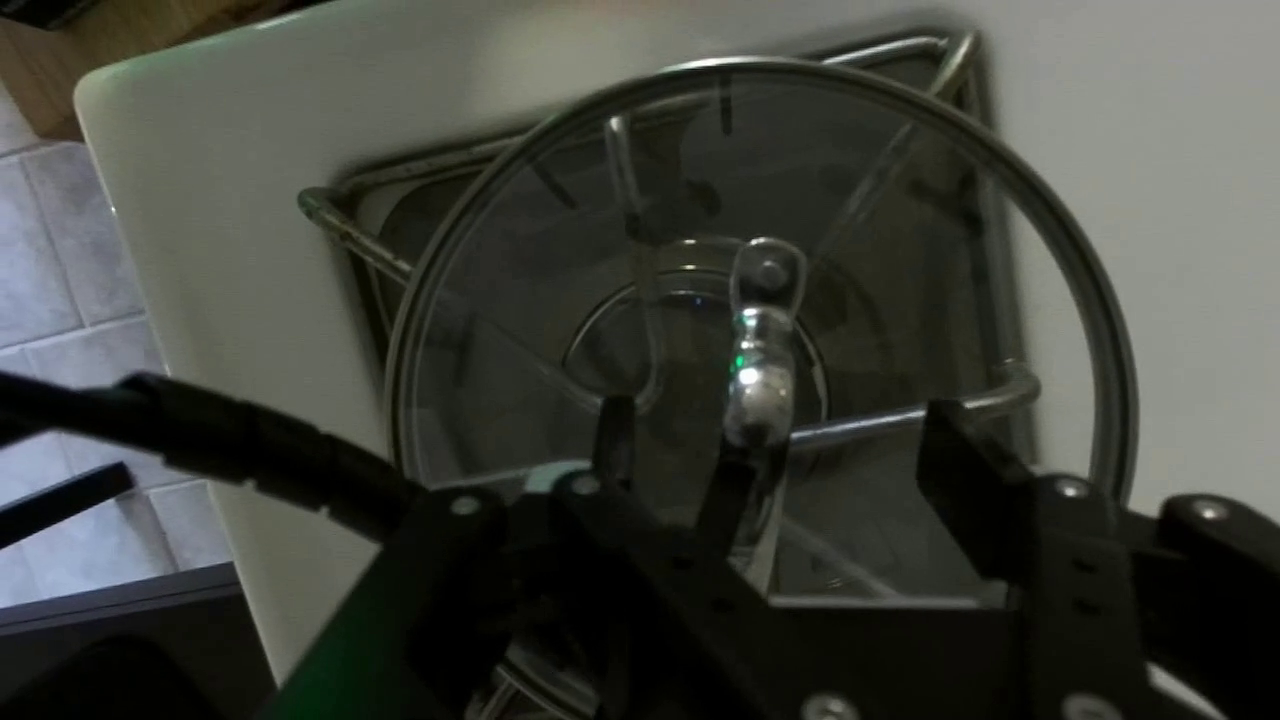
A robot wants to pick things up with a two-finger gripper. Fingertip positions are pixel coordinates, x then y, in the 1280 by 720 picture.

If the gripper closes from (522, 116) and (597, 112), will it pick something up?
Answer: No

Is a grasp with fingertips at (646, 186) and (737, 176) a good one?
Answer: No

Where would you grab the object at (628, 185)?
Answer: [[589, 192], [677, 178]]

